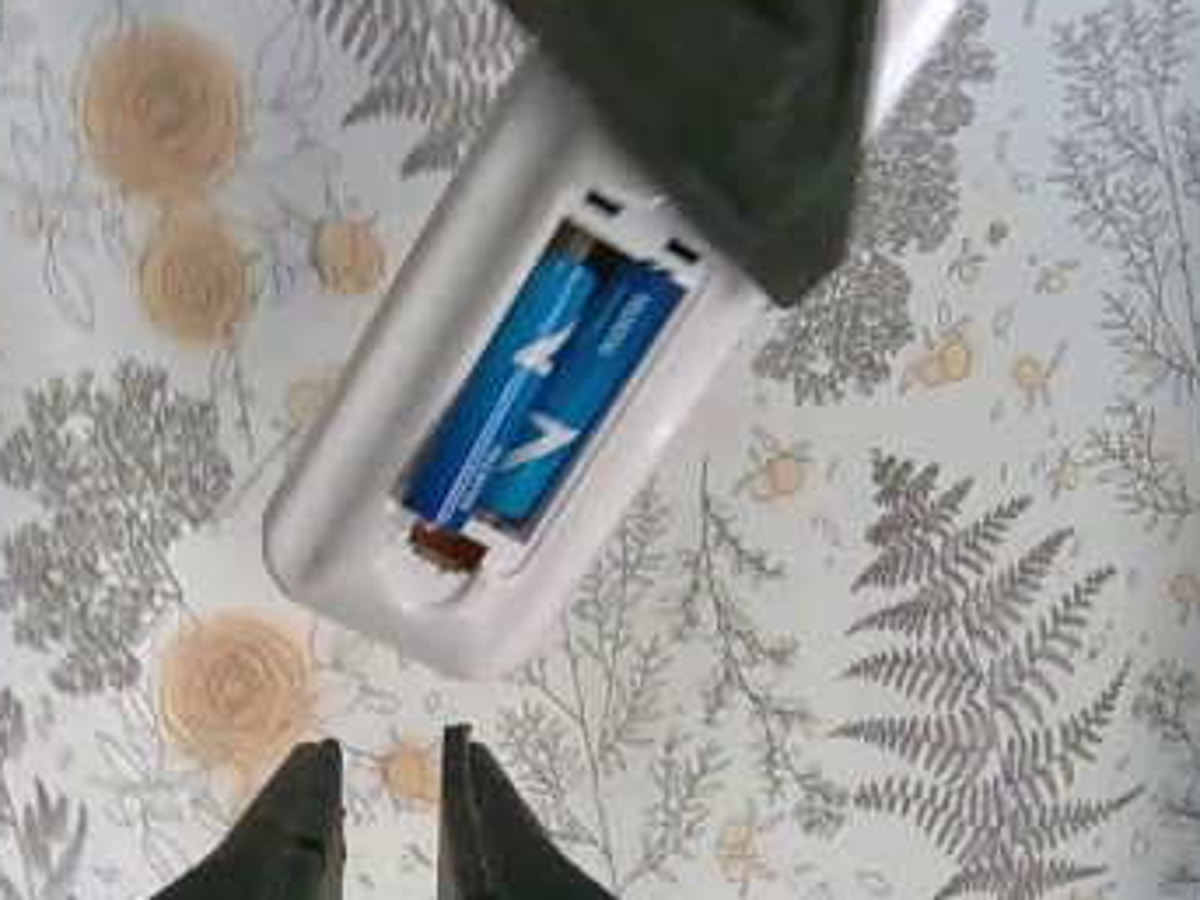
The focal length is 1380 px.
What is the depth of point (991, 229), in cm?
38.5
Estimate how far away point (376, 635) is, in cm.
21.8
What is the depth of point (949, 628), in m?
0.40
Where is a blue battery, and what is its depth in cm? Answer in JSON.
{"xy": [509, 379], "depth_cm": 20.0}
